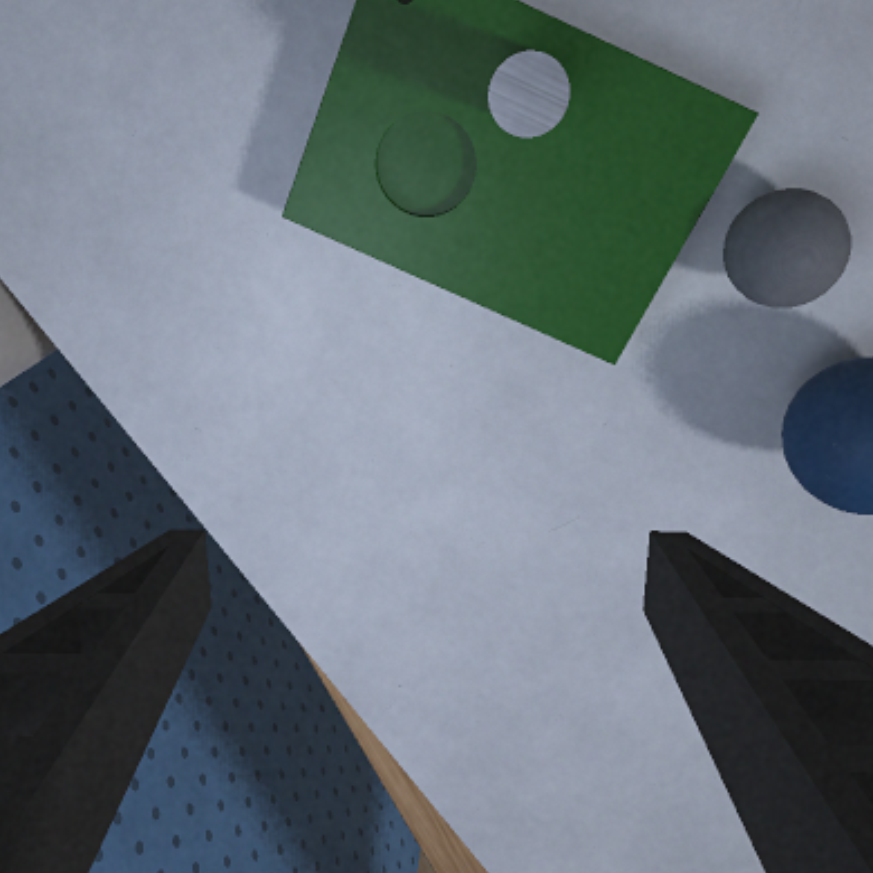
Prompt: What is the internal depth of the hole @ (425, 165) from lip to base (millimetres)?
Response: 4 millimetres

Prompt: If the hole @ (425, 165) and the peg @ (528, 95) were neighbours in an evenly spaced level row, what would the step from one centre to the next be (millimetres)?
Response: 42 millimetres

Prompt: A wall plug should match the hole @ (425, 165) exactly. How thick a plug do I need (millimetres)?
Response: 35 millimetres

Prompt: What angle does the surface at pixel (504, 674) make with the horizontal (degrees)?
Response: 0°

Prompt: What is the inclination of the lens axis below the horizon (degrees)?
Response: 65°

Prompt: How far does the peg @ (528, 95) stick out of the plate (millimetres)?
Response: 49 millimetres

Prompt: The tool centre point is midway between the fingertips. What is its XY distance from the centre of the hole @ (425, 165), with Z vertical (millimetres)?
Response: 33 millimetres

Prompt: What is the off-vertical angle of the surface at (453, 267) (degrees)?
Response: 90°

